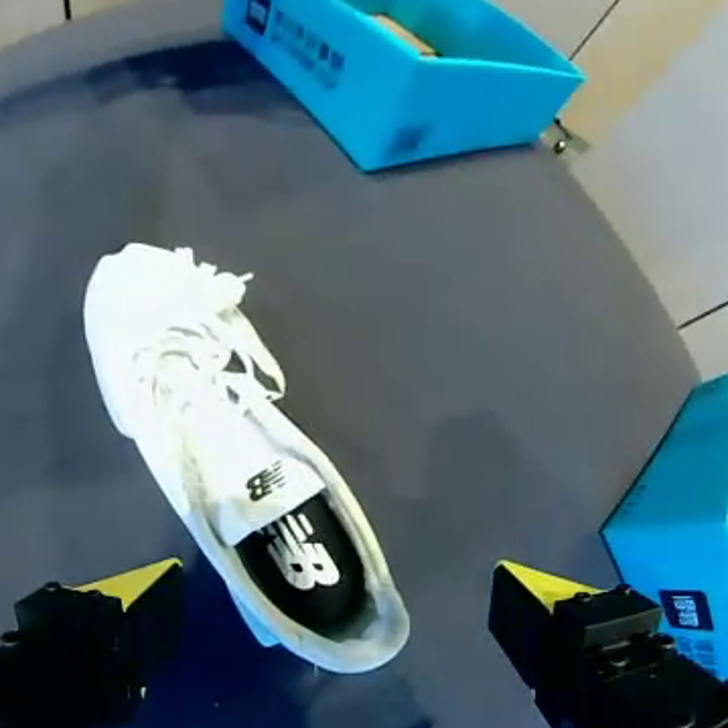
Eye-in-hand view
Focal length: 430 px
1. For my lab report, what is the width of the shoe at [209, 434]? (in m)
approx. 0.070 m
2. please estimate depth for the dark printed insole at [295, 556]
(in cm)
approx. 23.6 cm
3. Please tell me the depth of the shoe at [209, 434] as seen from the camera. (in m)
approx. 0.190 m
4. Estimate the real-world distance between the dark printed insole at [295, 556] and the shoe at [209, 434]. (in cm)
approx. 9.2 cm
